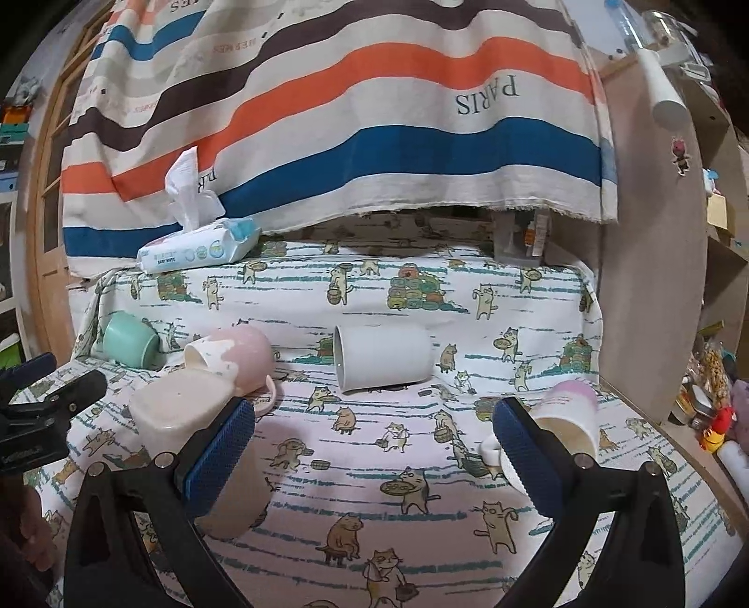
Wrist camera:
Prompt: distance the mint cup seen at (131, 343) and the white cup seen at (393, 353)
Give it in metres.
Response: 0.432 metres or so.

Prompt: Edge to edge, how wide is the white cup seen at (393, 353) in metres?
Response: I'd say 0.072 metres.

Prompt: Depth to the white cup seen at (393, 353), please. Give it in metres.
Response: Looks like 0.325 metres.

